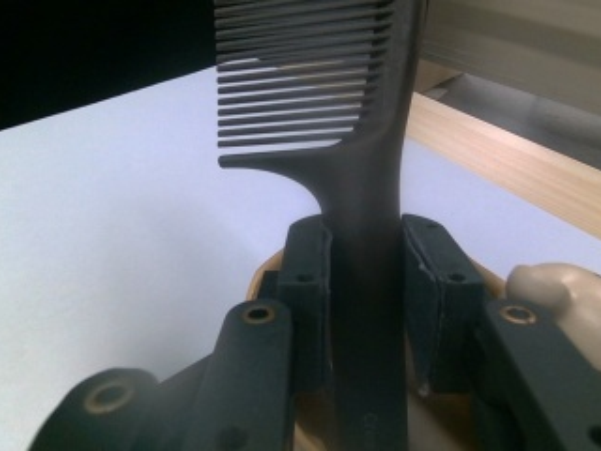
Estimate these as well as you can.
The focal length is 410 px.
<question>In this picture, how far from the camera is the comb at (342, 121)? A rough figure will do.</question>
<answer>0.09 m or so.</answer>
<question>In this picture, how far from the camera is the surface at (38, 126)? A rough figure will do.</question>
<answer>0.36 m or so.</answer>
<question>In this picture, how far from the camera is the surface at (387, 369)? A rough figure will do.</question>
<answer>0.09 m or so.</answer>
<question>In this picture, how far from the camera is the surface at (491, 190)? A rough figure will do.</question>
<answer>0.24 m or so.</answer>
